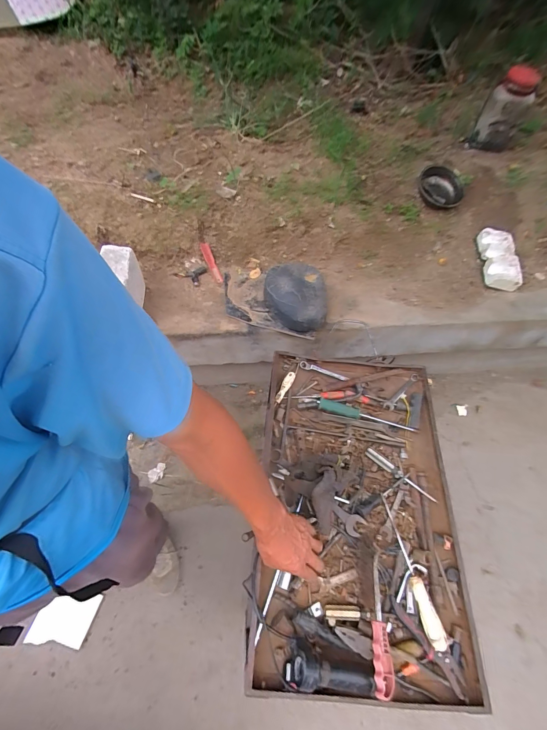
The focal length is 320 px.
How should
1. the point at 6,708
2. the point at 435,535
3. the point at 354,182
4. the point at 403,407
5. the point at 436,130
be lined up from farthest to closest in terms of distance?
the point at 436,130 → the point at 354,182 → the point at 6,708 → the point at 403,407 → the point at 435,535

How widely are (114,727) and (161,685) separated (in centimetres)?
15.4

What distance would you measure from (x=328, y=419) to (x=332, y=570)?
311 mm

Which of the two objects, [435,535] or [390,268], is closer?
[435,535]

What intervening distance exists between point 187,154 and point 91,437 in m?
1.793

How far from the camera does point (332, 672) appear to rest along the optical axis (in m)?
0.514

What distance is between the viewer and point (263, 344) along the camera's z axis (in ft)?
4.178

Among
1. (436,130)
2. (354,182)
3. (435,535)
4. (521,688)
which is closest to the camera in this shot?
(435,535)

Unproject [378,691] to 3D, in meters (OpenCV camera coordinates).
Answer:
(0.163, 0.505, 0.504)

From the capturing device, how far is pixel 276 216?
4.702 ft

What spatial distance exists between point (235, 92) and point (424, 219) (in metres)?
1.464

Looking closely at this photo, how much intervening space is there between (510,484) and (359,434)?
112.7cm

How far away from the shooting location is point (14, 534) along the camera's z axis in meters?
0.342

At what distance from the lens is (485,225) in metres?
1.553

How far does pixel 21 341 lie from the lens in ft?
0.544

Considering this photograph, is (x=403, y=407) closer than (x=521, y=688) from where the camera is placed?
Yes

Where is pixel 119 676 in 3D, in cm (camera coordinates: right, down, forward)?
(-47.7, 96.4, 100.8)

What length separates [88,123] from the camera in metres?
1.639

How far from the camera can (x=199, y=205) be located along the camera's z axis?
1381mm

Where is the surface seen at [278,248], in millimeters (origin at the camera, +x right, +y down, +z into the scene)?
(20, -509, 1420)

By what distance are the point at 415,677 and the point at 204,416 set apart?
0.605m

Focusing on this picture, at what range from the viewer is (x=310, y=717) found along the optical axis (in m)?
1.003
